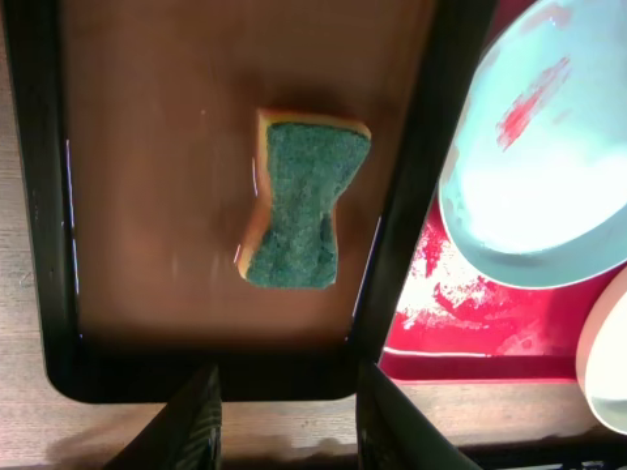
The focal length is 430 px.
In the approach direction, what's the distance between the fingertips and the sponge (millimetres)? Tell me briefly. To be level with the sponge, the gripper must still advance 130 millimetres.
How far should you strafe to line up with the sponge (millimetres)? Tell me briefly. The lateral move that lines the hand up with the sponge is 6 millimetres right.
